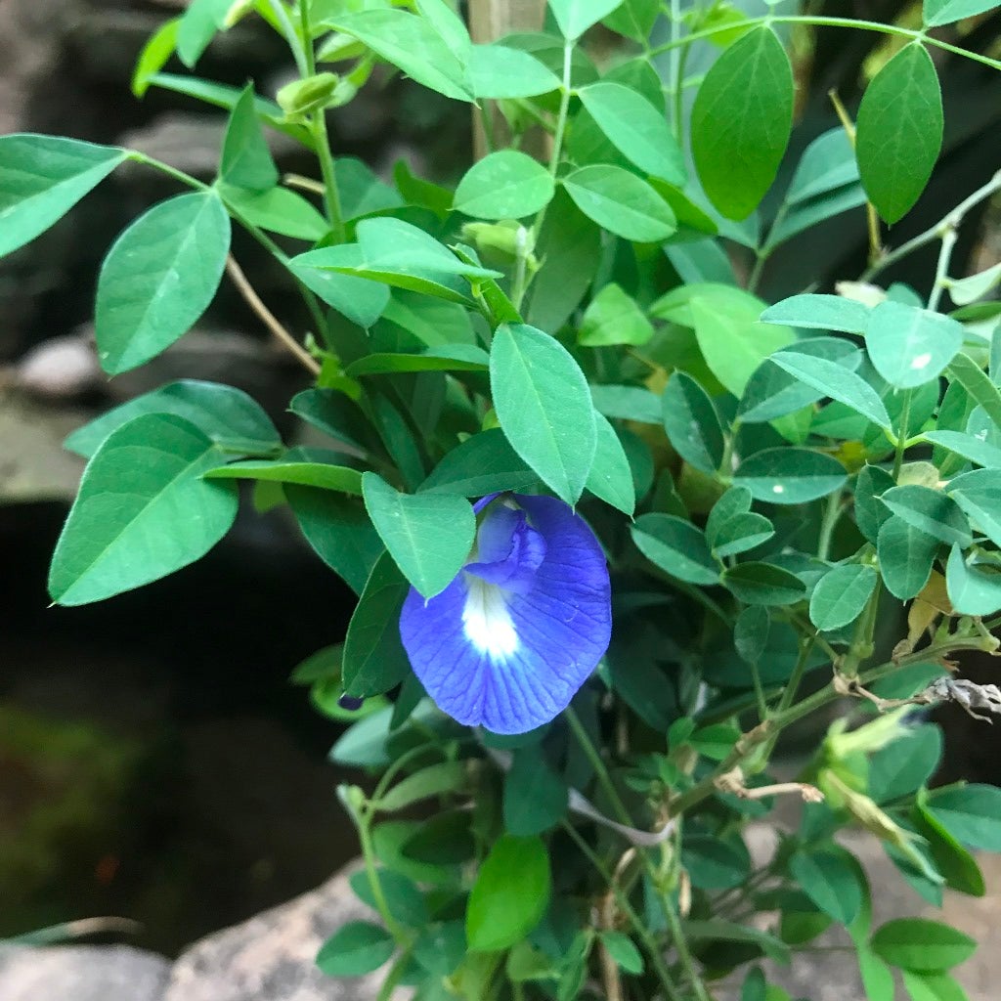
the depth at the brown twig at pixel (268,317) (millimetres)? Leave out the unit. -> 316
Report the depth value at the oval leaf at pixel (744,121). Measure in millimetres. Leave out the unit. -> 237
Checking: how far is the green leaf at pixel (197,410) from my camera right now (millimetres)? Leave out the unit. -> 255
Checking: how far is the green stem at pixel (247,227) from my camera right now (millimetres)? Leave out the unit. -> 253
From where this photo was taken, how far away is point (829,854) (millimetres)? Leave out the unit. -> 304
